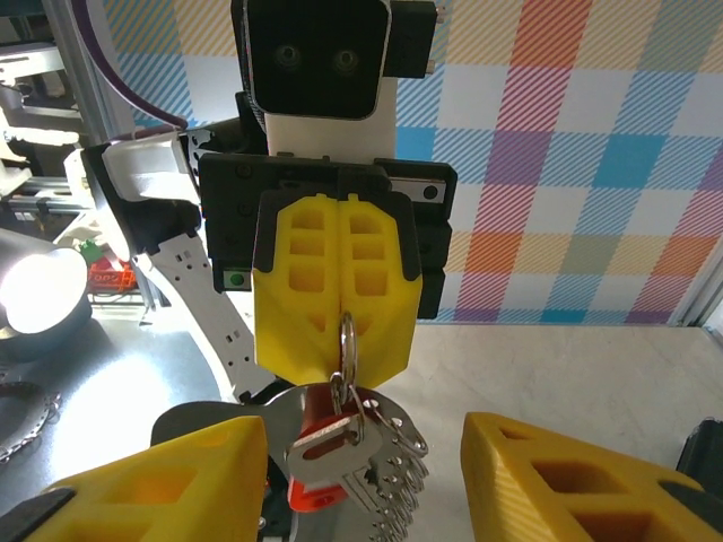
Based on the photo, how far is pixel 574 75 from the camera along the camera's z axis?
0.60 metres

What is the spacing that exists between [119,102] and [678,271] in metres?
0.98

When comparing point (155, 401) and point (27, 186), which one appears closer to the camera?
point (155, 401)

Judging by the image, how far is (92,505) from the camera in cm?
6.0

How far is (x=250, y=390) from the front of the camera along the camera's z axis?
48.4 cm

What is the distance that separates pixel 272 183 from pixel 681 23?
26.31 inches

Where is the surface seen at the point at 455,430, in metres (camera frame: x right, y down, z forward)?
(0.142, 0.225, 0.630)

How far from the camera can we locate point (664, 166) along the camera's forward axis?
2.260 ft

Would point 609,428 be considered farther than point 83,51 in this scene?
Yes

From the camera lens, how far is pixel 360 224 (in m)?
0.15

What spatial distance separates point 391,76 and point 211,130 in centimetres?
19.9

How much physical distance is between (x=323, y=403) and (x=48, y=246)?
0.64m

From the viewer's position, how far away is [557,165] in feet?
2.24

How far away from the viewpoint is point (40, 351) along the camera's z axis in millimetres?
690

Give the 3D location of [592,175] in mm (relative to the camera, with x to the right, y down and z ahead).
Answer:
(373, -153, 696)

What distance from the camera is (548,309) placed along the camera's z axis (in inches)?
34.28

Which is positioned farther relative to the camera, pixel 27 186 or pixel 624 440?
pixel 27 186
